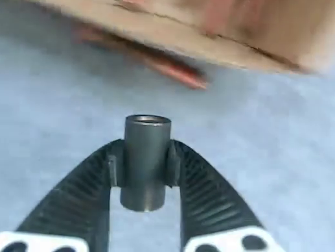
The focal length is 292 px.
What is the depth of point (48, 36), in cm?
16.5
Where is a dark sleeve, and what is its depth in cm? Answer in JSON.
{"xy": [147, 135], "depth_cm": 11.2}
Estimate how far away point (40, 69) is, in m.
0.170
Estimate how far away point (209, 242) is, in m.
0.076
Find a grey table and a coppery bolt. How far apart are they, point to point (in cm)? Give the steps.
Grey table: at (292, 155), depth: about 17.2 cm
Coppery bolt: at (169, 70), depth: about 15.8 cm
Gap across the image: about 8.6 cm
Depth gap = 17.2 - 15.8 = 1.4 cm
Straight-line distance = sqrt(gap across the image^2 + depth gap^2) = sqrt(8.6^2 + 1.4^2) = 8.7 cm
